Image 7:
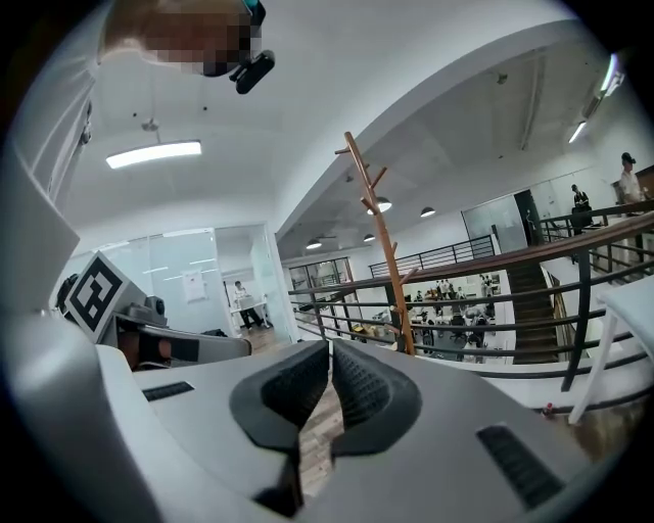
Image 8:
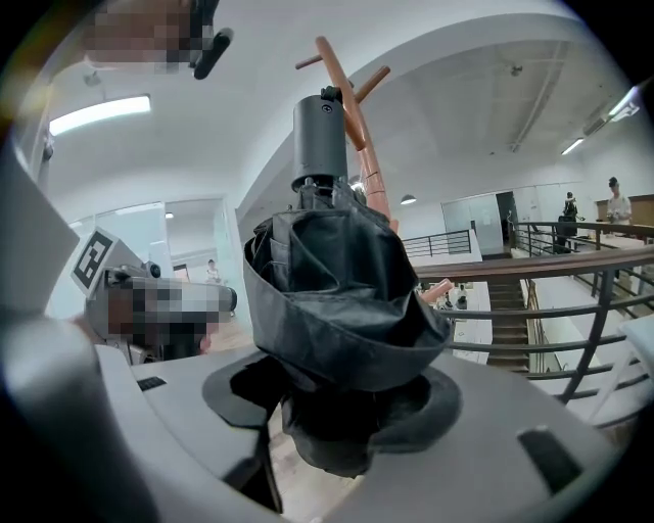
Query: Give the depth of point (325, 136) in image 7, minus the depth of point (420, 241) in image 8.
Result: -13.1 feet
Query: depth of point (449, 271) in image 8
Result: about 2.0 feet
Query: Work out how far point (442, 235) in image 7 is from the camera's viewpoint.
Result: about 16.4 feet
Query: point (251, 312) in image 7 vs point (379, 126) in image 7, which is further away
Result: point (251, 312) in image 7
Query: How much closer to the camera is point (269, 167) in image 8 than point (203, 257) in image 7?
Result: 2.4 feet
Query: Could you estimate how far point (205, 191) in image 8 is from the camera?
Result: about 6.2 feet
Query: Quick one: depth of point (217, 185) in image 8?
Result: about 6.6 feet
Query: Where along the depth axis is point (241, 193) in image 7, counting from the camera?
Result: about 8.6 feet
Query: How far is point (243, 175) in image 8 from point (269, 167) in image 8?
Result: about 2.6 feet
